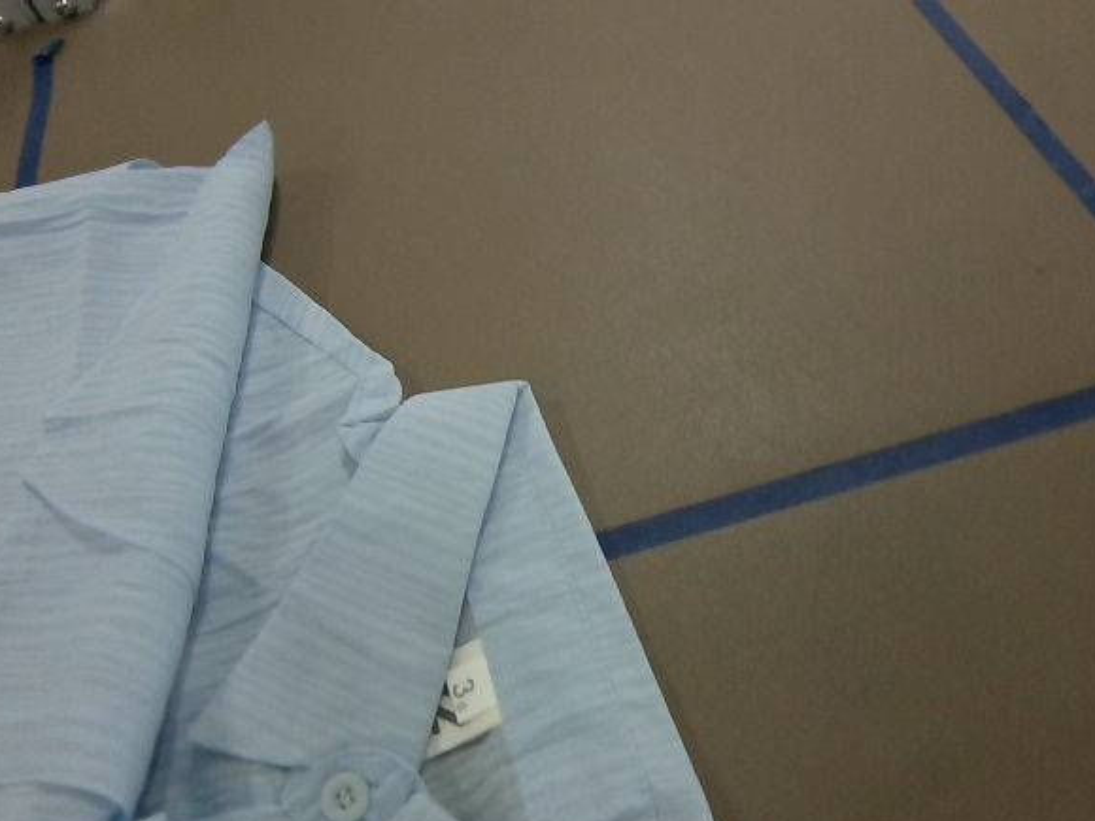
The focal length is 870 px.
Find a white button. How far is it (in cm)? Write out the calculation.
Pixel: (348, 793)
Opposite edges: (321, 799), (369, 799)
Size in the image = 369 - 321 = 48 px
Real size ≈ 1.2 cm
Distance = focal length · real size / size in the image = 870 · 1.2 / 48 = 21.8 cm
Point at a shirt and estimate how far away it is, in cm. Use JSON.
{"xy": [250, 546], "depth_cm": 27.1}
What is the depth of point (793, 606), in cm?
23.8
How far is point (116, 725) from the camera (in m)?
0.23
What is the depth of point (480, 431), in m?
0.28
